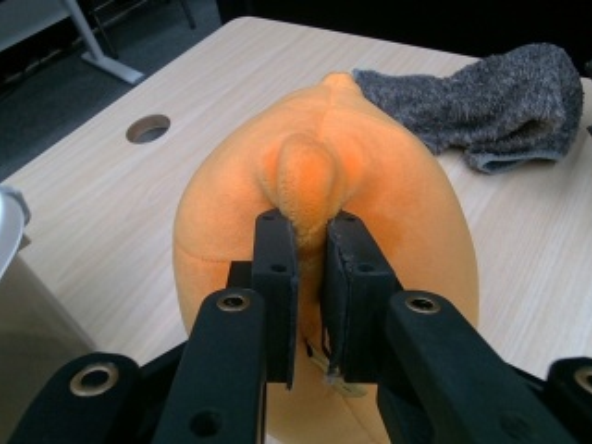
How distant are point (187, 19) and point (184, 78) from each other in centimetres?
197.2

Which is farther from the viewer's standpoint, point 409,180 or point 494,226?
point 494,226

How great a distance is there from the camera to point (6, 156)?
5.083ft

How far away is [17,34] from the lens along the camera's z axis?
1.701 m

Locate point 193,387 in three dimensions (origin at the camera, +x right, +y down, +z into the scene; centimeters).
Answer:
(-1.4, 2.2, 5.3)

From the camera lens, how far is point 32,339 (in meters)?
0.198

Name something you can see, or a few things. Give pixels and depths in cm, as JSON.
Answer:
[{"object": "orange plush toy", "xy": [324, 213], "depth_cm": 9.8}]

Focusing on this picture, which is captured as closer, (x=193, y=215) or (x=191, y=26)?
(x=193, y=215)

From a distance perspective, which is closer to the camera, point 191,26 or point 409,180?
point 409,180

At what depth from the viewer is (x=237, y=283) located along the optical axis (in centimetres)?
8.7

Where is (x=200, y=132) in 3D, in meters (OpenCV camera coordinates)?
(-0.098, -0.092, 0.408)

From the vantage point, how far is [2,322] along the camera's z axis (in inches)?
7.05

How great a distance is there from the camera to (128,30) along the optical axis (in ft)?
7.190

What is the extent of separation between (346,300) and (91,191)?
359 mm

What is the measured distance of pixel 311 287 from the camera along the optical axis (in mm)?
104

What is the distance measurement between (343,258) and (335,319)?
0.014 metres

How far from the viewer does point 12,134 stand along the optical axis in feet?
5.413

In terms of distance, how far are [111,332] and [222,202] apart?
0.694 ft
